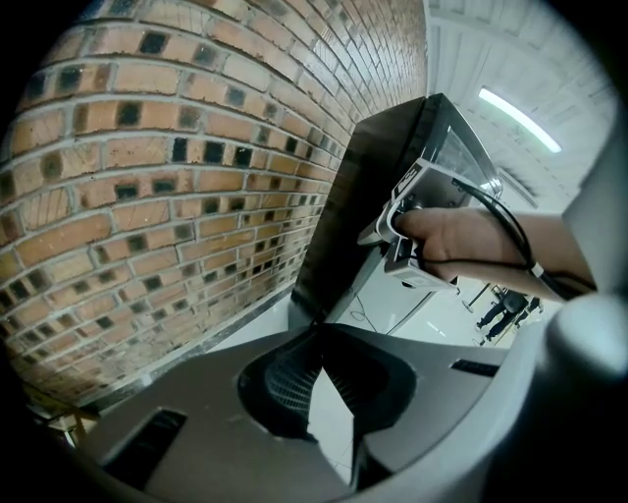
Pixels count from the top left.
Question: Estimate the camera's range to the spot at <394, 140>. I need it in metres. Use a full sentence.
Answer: The spot at <394, 140> is at a depth of 0.250 m.

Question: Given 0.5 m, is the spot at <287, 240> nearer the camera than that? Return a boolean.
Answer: False

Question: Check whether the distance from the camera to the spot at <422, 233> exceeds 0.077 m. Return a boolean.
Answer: True

